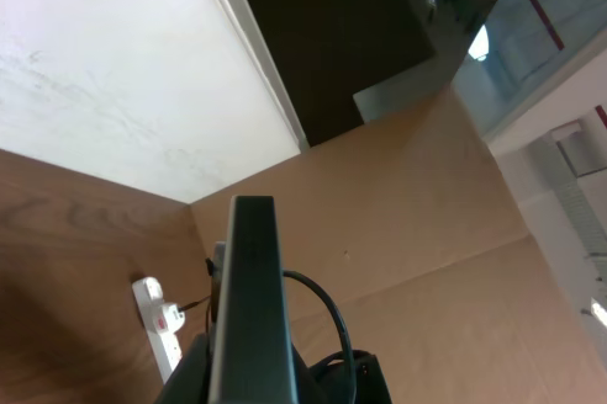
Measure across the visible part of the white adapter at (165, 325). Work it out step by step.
Real size ≈ 6.6 cm
Endpoints: (147, 332), (183, 319)
Size in pixels = sqrt((183 - 147)^2 + (332 - 319)^2) = 38 px
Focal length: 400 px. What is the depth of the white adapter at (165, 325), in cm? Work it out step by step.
Depth = focal length * real size / size in pixels = 400 * 6.6 / 38 = 69.5 cm
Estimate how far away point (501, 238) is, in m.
0.923
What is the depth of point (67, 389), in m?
0.490
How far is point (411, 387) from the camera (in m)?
0.957
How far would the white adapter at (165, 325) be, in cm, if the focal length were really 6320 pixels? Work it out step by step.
Depth = focal length * real size / size in pixels = 6320 * 6.6 / 38 = 1097.7 cm
